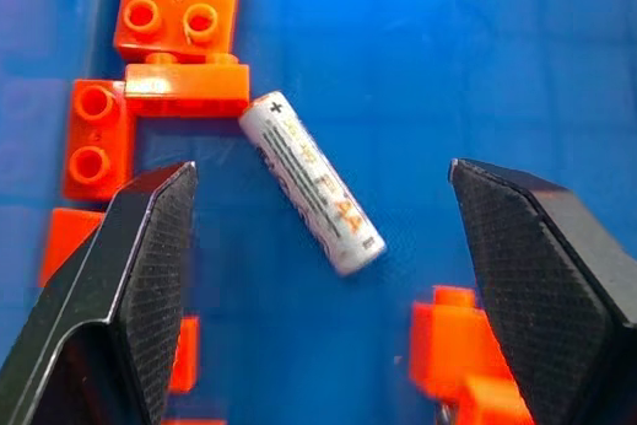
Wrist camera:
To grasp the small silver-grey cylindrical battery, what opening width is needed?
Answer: Probably around 1.4 cm.
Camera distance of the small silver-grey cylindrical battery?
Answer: Close to 12.3 cm.
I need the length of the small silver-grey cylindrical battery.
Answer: It's 5.1 cm long.
